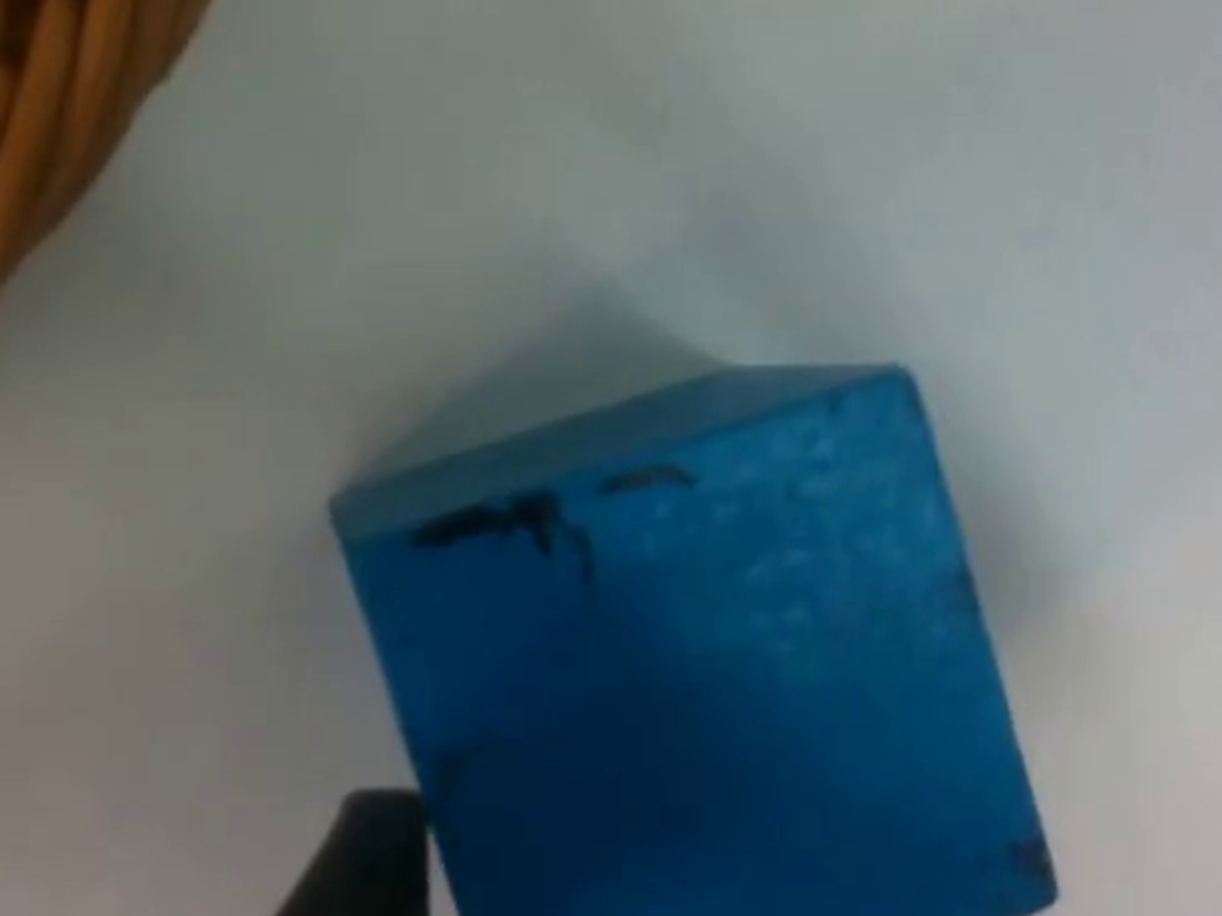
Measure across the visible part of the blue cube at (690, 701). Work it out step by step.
True size ≈ 4.9 cm
Endpoints: (420, 788), (979, 609)
Size in the image = √((979 - 420)² + (788 - 609)²) = 587 px
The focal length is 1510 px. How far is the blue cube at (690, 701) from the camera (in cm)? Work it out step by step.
Depth = focal length × true size / size in the image = 1510 × 4.9 / 587 = 12.6 cm
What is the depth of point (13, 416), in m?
0.17
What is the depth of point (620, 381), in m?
0.17
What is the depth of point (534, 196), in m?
0.17
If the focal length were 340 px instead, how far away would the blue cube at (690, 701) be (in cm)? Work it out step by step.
Depth = focal length × true size / size in the image = 340 × 4.9 / 587 = 2.8 cm
